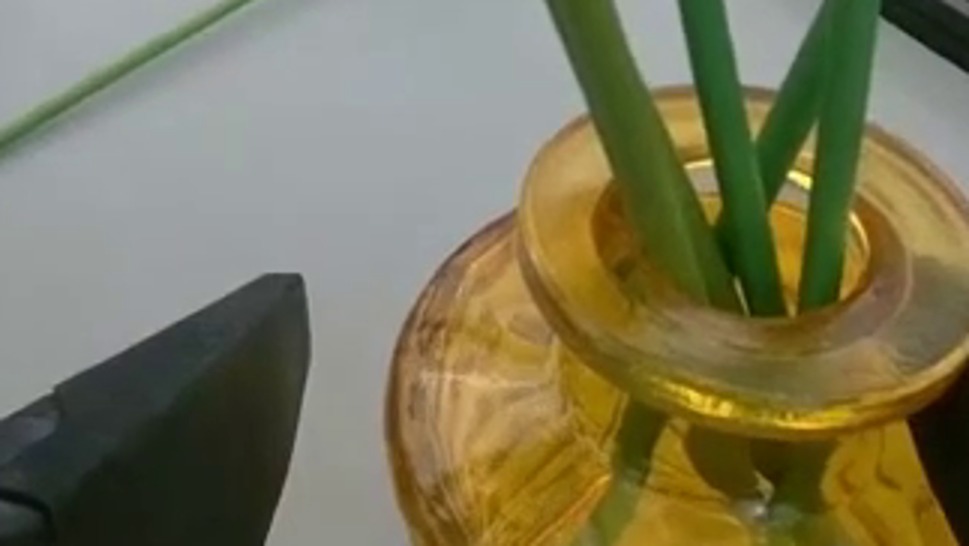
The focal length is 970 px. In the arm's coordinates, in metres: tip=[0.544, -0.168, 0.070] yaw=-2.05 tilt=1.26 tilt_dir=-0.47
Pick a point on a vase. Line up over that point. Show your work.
Vase: at (694, 412)
Going straight down, the gripper lands at: (611, 310)
Offset right in the image ≈ 0.005 m
Offset up in the image ≈ -0.022 m
Image right, in the arm's axes = (cos(yaw), sin(yaw)) = (cos(-2.05), sin(-2.05)) = (-0.461, -0.887)
Image up, in the arm's axes = (-sin(yaw), cos(yaw)) = (0.887, -0.461)
Move = offset right × image right + offset up × image up = 0.005 × (-0.461, -0.887) + (-0.022) × (0.887, -0.461) = (-0.022, 0.006) m
New position = tip + move = (0.544, -0.168) + (-0.022, 0.006) = (0.522, -0.162) m
Length of the move = √((-0.022)² + 0.006²) = 0.023 m
Lined up to begin with (within 0.02 m)? 0.023 ≥ 0.02, so no
